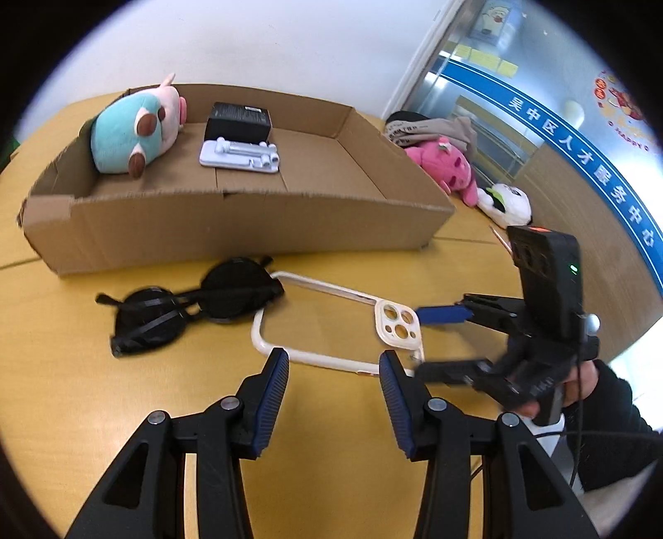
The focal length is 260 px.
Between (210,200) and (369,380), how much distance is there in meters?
0.174

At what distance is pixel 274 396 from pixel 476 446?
0.076 m

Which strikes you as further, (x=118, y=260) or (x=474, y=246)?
(x=474, y=246)

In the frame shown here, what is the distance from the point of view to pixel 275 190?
0.156 m

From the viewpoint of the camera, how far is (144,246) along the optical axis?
0.489 ft

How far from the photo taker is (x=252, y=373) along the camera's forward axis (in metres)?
0.163

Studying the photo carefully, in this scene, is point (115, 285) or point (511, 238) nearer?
point (115, 285)

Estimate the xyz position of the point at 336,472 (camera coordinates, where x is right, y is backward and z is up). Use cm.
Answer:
(0.3, -13.9, -12.5)

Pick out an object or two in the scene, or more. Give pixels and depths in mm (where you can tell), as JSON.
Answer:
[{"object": "black rectangular box", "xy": [239, 120], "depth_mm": 295}, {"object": "black folded sunglasses", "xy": [195, 303], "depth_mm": 165}, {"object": "pale grey plastic stand", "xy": [239, 156], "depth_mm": 283}, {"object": "shallow brown cardboard box", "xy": [249, 224], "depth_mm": 176}, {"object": "yellow wooden table", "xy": [62, 394]}]

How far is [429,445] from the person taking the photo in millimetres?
60

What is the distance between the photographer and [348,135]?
45.1 cm

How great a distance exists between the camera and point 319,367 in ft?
0.606

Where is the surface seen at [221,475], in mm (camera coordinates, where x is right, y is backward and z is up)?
(-28, -46, -47)

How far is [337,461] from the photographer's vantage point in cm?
14.4

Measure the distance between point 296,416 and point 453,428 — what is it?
0.121 meters

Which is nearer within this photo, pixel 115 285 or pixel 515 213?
pixel 115 285

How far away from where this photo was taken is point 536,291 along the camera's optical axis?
5.99 inches

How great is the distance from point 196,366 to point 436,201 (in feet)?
1.058
